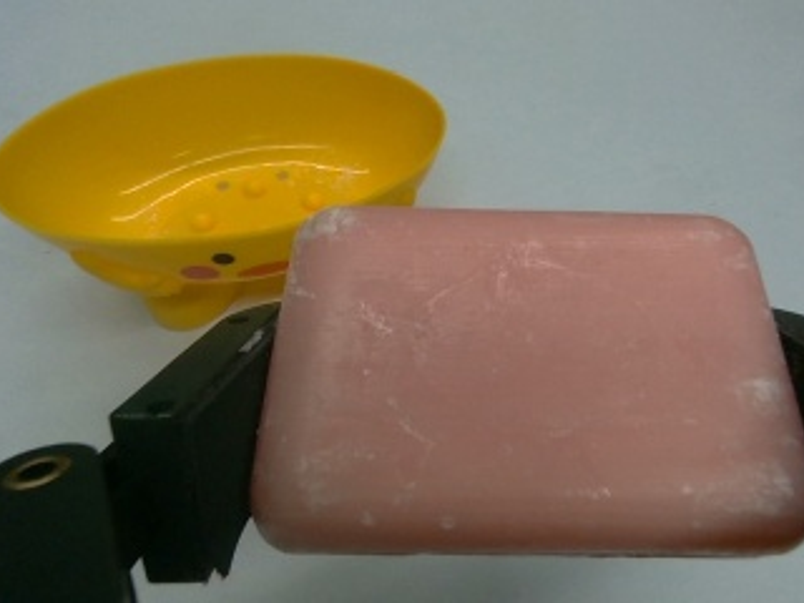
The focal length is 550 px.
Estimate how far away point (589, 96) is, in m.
0.278
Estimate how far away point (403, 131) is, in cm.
18.7
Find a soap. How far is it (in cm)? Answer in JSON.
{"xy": [533, 383], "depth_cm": 7.3}
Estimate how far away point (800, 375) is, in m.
0.077
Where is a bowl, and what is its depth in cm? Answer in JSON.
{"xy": [219, 177], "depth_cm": 19.0}
